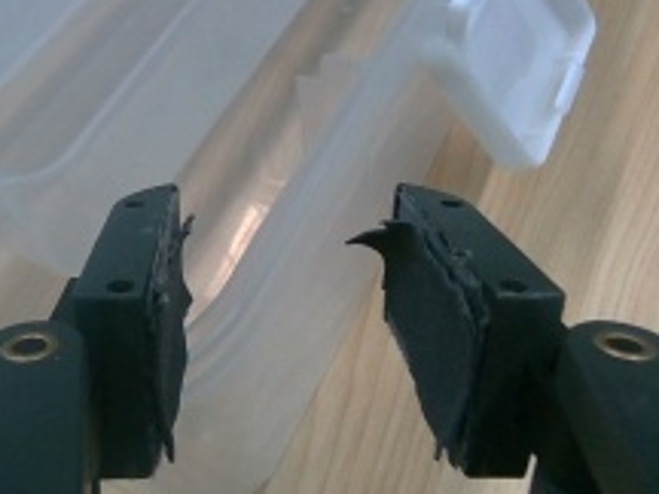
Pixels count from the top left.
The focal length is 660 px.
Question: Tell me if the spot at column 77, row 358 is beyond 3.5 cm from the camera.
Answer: yes

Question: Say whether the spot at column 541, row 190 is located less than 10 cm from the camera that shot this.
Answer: no

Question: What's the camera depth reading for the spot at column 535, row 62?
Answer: 19.8 cm.

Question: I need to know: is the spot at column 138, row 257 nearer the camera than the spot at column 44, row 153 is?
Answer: yes

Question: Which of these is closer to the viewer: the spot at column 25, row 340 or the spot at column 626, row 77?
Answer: It looks like the spot at column 25, row 340 is nearer.

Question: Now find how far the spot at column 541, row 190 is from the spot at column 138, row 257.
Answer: Roughly 20.0 cm in a straight line.

